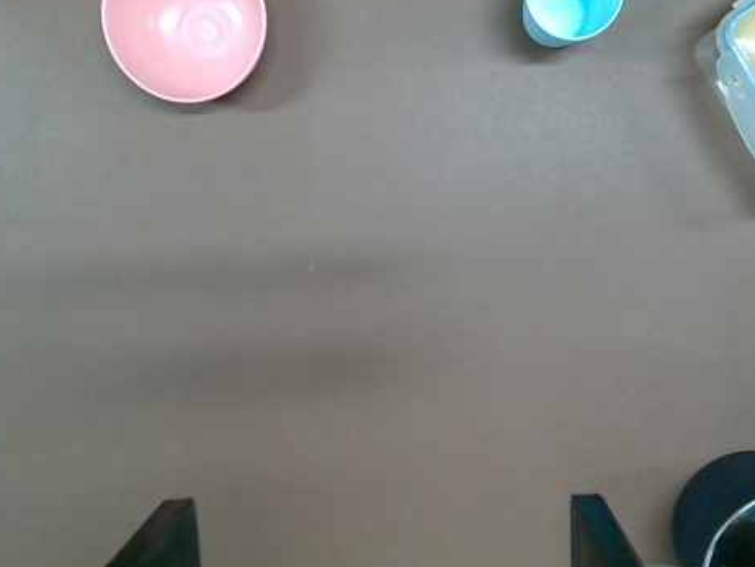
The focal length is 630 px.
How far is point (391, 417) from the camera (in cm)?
61.4
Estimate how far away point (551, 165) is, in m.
0.575
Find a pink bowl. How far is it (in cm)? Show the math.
Pixel: (183, 2)
Edges: (102, 16), (265, 16)
Size in pixels = 265 − 102 = 163 px
Actual size ≈ 13.2 cm
Depth = focal length × actual size / size in pixels = 630 × 13.2 / 163 = 51.0 cm
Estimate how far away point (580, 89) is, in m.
0.564
